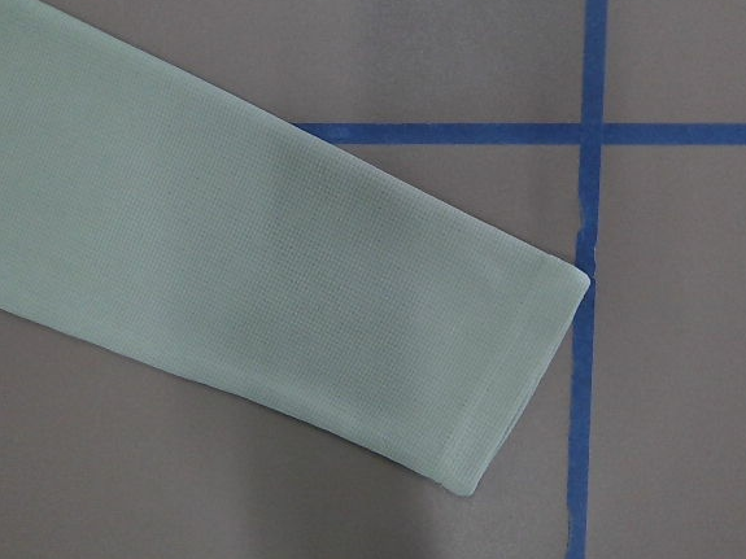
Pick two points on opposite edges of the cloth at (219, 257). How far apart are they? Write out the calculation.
Actual span ≈ 13.9 cm
Opposite edges: (165, 370), (285, 123)
Span in the image = sqrt((285 - 165)^2 + (370 - 123)^2) = 275 px
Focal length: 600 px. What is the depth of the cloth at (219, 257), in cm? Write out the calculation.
Distance = focal length * actual span / span in the image = 600 * 13.9 / 275 = 30.3 cm
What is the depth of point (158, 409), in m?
0.31
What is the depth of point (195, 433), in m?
0.31
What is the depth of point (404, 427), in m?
0.30
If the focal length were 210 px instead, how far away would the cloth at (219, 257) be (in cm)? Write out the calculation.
Distance = focal length * actual span / span in the image = 210 * 13.9 / 275 = 10.6 cm
